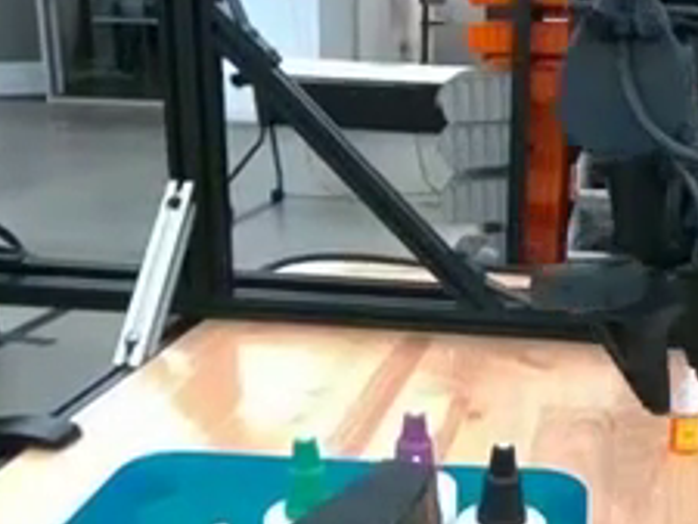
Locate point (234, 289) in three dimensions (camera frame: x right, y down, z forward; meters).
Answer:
(-0.089, 0.024, 0.859)

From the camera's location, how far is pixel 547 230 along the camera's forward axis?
2830 mm

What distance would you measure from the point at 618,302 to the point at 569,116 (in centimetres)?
9.3

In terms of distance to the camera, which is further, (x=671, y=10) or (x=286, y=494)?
(x=671, y=10)

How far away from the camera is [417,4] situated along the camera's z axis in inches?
198.03

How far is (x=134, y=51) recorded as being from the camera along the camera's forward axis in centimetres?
521.2

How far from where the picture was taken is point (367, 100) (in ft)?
13.659

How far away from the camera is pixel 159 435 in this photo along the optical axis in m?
0.620

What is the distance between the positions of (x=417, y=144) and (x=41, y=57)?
2216 mm

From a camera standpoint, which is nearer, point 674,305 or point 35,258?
point 674,305

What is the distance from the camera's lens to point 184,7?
30.76 inches

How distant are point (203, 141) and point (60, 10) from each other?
15.530 feet

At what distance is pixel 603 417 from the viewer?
62.0 cm

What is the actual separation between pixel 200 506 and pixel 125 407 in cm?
26.2

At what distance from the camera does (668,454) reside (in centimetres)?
56.0

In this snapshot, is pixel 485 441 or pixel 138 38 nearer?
pixel 485 441

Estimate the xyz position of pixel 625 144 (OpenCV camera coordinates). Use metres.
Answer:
(0.126, -0.054, 0.449)

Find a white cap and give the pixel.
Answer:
[690, 382]
